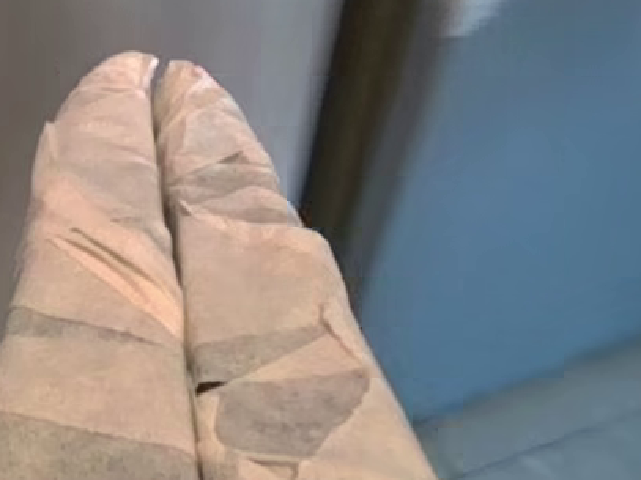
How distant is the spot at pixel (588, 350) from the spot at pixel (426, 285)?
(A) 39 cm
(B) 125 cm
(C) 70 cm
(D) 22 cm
(A) 39 cm
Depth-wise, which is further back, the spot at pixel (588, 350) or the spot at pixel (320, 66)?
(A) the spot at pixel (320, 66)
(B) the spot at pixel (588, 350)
(B) the spot at pixel (588, 350)
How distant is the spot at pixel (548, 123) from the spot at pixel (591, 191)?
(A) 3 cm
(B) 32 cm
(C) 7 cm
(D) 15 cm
(D) 15 cm
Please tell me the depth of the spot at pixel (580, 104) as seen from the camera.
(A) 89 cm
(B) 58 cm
(A) 89 cm
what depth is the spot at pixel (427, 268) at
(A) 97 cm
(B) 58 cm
(A) 97 cm
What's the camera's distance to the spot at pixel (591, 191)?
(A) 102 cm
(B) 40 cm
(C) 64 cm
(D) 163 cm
(A) 102 cm
